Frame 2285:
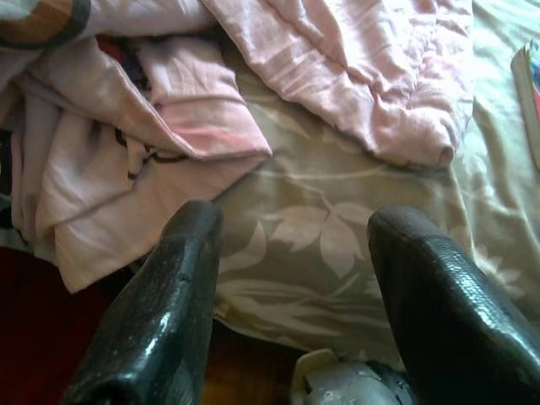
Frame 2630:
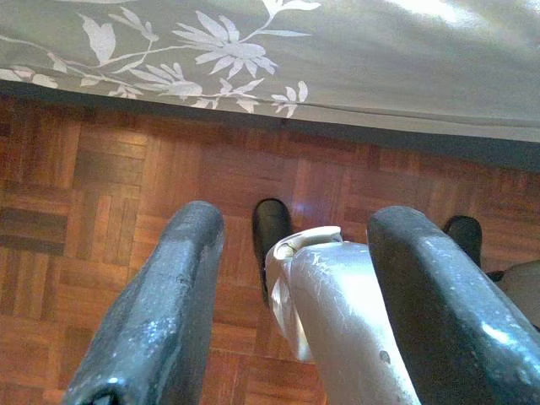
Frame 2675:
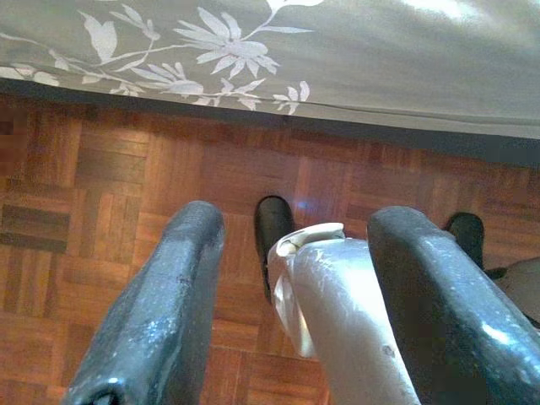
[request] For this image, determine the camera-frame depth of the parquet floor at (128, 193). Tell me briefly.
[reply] About 65.2 cm from the camera.
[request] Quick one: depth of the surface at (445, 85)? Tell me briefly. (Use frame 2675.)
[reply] 30.2 cm or so.
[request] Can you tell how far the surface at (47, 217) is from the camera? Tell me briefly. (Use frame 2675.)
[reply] Somewhere near 65.4 cm.
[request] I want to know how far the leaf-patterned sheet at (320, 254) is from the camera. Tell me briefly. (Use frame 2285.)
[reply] Depth: 26.0 cm.
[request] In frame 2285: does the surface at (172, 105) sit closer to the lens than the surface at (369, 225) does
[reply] nope
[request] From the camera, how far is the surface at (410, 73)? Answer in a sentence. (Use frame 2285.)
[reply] The camera is 27.6 cm from the surface at (410, 73).
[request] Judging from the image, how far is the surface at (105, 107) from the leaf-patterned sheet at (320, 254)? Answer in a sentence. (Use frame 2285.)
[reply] I'd say 18.4 cm.
